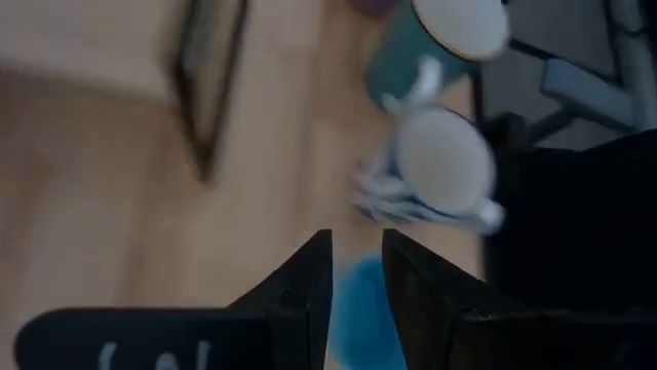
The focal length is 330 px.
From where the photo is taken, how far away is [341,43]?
370 millimetres

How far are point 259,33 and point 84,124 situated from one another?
0.595 ft

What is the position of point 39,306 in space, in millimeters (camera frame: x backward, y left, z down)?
(-231, 205, 83)

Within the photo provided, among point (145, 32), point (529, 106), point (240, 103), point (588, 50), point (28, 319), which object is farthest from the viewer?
point (588, 50)

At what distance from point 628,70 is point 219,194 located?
2.749 m

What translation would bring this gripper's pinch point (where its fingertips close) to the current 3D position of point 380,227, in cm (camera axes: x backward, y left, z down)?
(-22.1, -3.9, 2.0)

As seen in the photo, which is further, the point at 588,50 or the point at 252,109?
the point at 588,50

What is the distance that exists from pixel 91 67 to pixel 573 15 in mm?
2691

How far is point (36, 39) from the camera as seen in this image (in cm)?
13.9

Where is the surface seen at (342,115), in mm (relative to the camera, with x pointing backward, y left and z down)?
(-348, -12, -76)

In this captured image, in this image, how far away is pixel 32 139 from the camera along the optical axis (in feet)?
0.833

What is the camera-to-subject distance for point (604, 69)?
2.013m

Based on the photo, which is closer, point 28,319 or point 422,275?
point 422,275

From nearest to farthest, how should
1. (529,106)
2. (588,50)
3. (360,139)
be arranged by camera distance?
(360,139) < (529,106) < (588,50)

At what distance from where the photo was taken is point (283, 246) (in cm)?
29.6

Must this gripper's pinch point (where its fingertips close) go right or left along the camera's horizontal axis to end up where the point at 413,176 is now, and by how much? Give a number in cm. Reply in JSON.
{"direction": "right", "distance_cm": 4.8}

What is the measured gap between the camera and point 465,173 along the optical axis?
24.9 cm

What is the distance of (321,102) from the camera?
34.4cm

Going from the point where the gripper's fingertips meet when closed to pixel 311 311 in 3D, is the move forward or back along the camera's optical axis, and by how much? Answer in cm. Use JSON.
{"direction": "back", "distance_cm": 4.5}

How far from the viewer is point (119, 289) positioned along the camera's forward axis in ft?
0.817

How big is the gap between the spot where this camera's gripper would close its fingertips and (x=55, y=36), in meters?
0.157

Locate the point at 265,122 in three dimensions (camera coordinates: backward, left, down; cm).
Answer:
(-31.9, 6.3, -6.3)

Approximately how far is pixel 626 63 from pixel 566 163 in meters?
2.436

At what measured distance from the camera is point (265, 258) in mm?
289

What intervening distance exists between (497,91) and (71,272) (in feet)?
5.991

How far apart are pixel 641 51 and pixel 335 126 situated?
2721 millimetres
